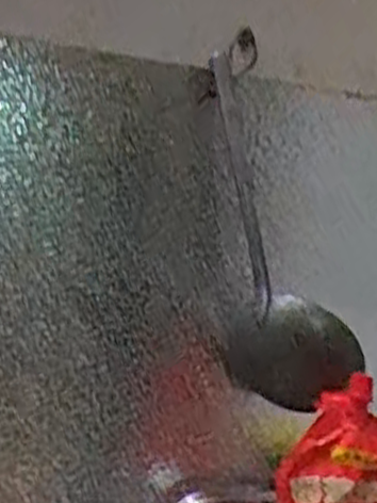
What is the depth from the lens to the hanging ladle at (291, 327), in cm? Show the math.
Edge pixels: (214, 52), (330, 391)
Physical size across the view ≈ 31.2 cm
Apparent size = sqrt((330 - 214)^2 + (391 - 52)^2) = 358 px
Focal length ≈ 850 px
Distance from the camera = focal length * physical size / apparent size = 850 * 31.2 / 358 = 74.1 cm
